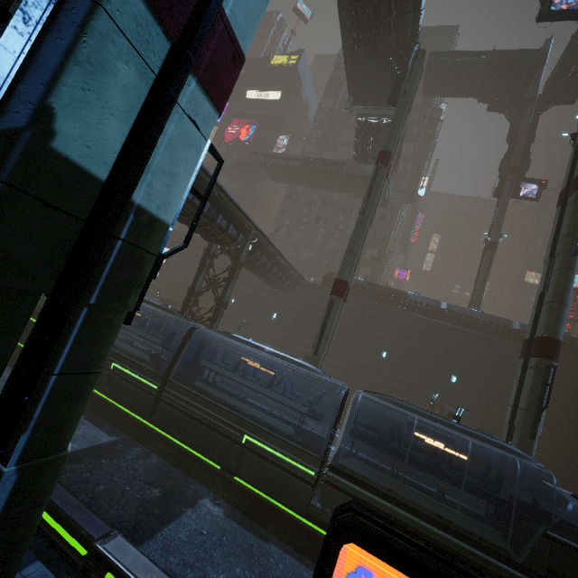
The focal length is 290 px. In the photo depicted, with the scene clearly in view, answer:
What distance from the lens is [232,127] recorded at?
53375 mm

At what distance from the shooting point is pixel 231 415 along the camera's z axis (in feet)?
41.5

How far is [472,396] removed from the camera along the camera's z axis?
82.4 feet

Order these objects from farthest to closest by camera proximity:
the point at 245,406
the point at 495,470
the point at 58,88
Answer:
the point at 495,470, the point at 245,406, the point at 58,88

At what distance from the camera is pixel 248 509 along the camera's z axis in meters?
11.8

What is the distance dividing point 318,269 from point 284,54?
44696 mm

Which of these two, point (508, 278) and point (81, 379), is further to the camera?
point (508, 278)

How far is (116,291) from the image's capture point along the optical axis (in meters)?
3.91

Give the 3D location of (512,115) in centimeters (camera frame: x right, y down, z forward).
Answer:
(2639, -2053, 3412)

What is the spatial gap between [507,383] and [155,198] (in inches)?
1190

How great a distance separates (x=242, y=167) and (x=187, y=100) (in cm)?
4000

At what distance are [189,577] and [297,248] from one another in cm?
4082

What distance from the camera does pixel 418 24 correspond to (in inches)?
821

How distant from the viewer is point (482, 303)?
76.7m

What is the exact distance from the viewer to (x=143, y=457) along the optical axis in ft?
41.5

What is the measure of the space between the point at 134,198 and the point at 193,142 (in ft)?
4.39

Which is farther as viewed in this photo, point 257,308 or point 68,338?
point 257,308

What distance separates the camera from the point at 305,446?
45.4ft

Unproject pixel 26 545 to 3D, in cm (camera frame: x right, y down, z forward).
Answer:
(-341, 333, 376)

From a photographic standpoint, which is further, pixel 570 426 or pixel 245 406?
pixel 570 426

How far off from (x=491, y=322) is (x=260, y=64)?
204ft

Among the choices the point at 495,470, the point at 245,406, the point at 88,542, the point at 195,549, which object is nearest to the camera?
the point at 88,542

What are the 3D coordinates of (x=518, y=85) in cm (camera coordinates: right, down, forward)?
(2567, -2275, 3228)
